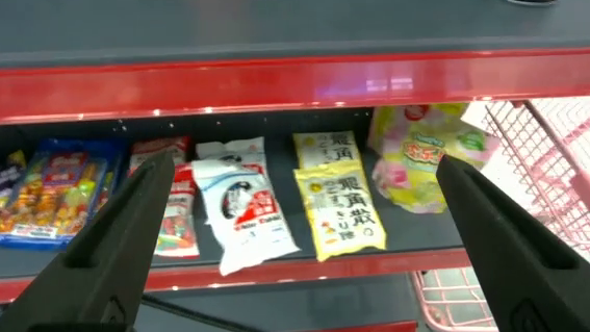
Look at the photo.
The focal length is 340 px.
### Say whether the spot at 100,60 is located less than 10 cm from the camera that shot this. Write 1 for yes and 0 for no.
0

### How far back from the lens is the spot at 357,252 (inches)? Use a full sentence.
The range from the camera to the spot at 357,252 is 22.8 in.

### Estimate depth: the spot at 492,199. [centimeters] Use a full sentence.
The z-distance from the camera to the spot at 492,199 is 10.5 cm.

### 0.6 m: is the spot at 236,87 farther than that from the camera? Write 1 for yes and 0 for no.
0

